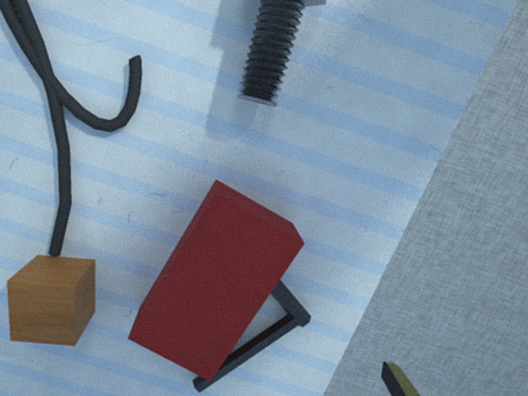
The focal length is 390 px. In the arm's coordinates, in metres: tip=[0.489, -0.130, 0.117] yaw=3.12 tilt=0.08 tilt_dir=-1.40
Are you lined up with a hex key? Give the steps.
Hex key: pixel (263, 337)
Where the gripper would land: (188, 238)
Gap right in the image ~ 0.038 m
Gap up in the image ~ -0.068 m
Image right, in the arm's axes = (cos(yaw), sin(yaw)) = (cos(3.12), sin(3.12)) = (-1.000, 0.022)
Image up, in the arm's axes = (-sin(yaw), cos(yaw)) = (-0.022, -1.000)
Move = gap right * image right + gap up * image up = 0.038 * (-1.000, 0.022) + (-0.068) * (-0.022, -1.000) = (-0.037, 0.069) m
Goal = tip + move = (0.489, -0.130) + (-0.037, 0.069) = (0.452, -0.061) m
Distance to move = sqrt((-0.037)**2 + 0.069**2) = 0.078 m
Lined up (within 0.02 m)? 0.078 >= 0.02, so no
